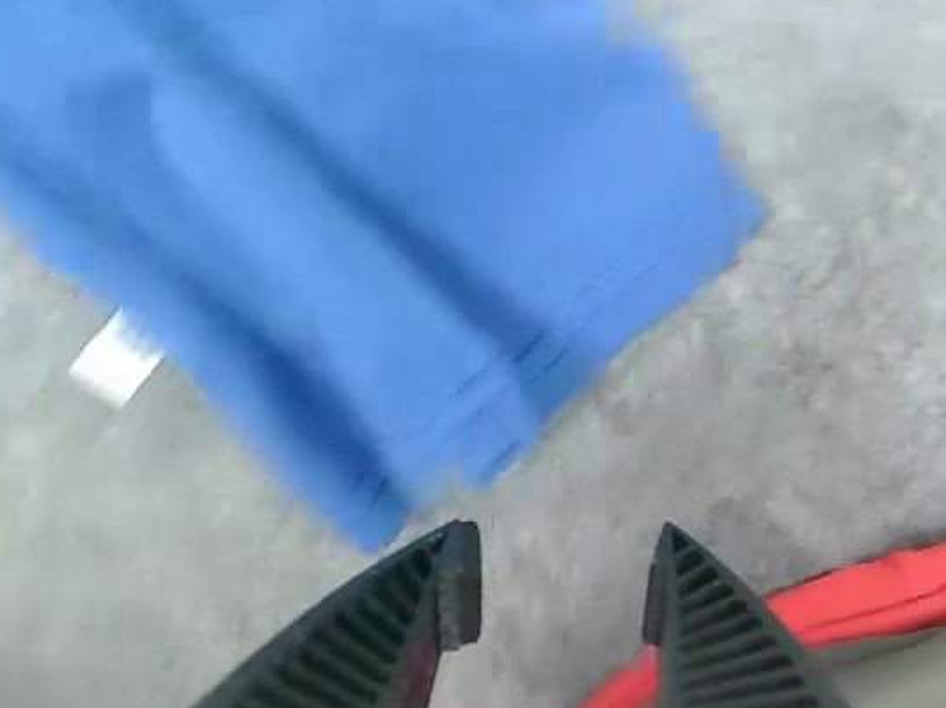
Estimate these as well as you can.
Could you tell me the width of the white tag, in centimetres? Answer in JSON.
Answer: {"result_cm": 1.9}
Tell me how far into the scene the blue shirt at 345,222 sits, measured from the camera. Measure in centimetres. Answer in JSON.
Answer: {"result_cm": 19.8}
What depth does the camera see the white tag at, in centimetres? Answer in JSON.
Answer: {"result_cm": 19.6}
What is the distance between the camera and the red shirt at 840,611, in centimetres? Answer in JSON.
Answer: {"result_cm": 24.8}
